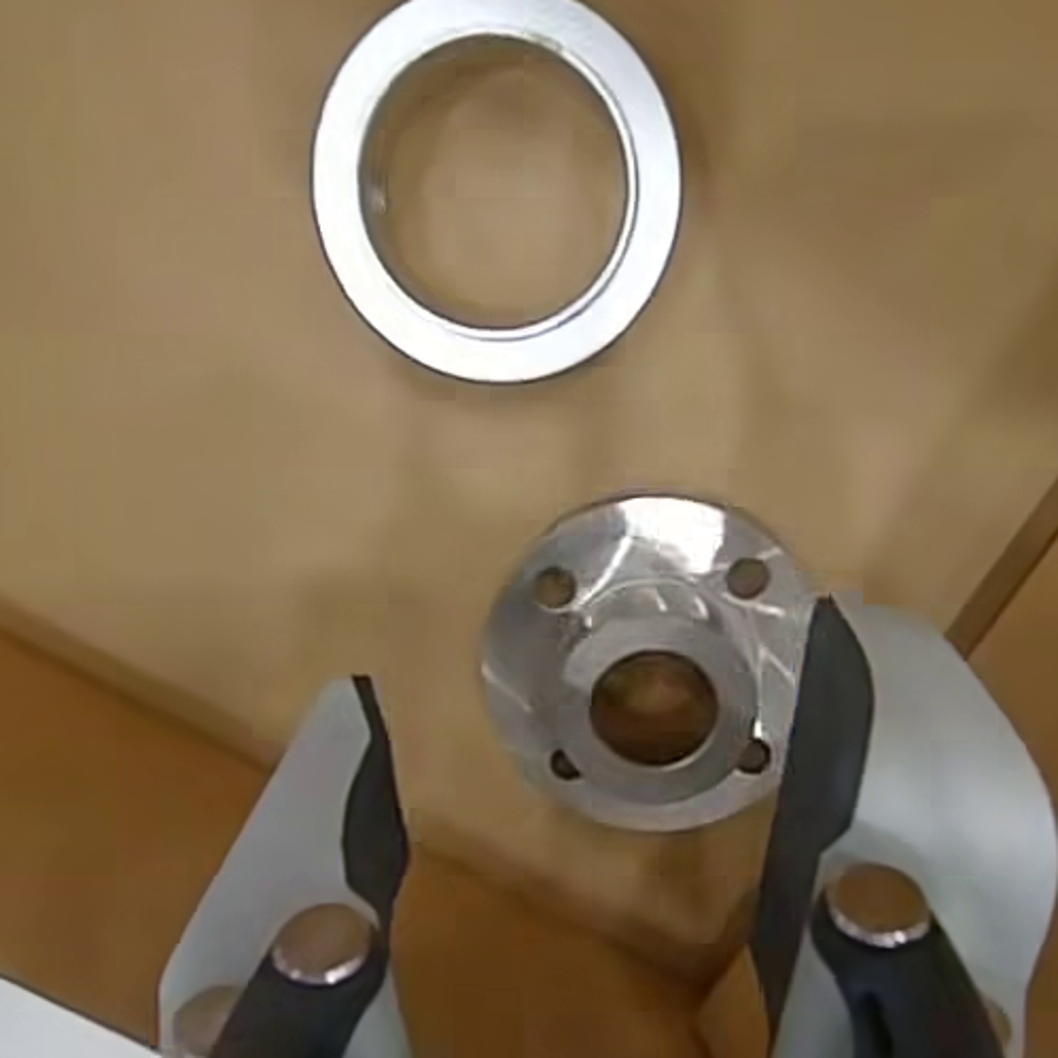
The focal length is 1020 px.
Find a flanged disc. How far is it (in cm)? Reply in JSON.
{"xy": [637, 698], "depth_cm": 17.8}
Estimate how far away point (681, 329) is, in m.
0.163
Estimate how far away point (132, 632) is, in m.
0.181
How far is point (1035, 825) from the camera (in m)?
0.096
